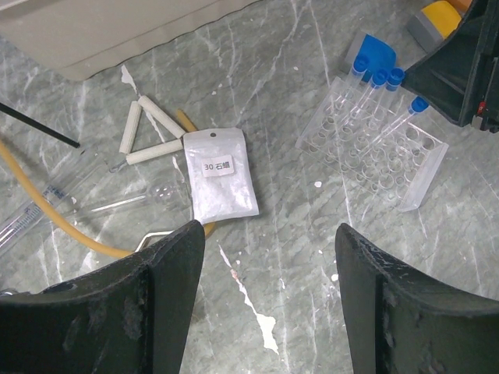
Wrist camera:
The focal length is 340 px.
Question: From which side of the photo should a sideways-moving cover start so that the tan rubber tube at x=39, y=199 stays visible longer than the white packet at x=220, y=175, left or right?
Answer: right

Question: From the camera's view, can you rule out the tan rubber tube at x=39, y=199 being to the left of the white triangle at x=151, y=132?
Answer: no

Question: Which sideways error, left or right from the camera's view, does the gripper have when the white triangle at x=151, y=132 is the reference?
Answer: right

